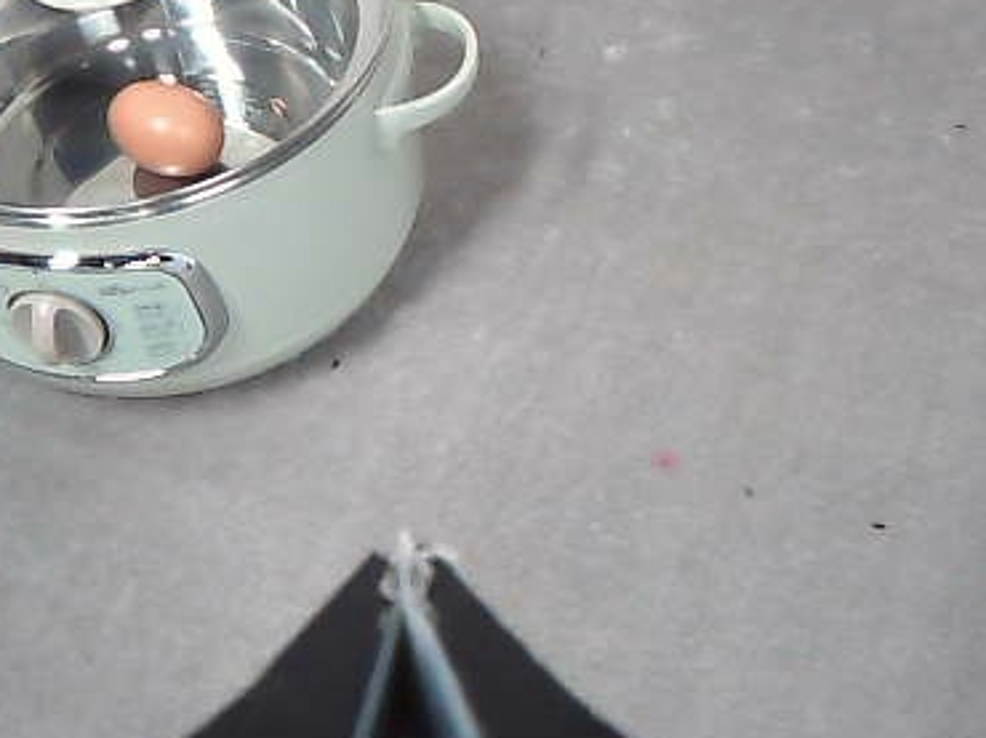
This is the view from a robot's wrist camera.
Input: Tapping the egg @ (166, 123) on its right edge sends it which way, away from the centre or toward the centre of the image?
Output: Away from the centre
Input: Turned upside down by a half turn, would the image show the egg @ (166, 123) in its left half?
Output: No
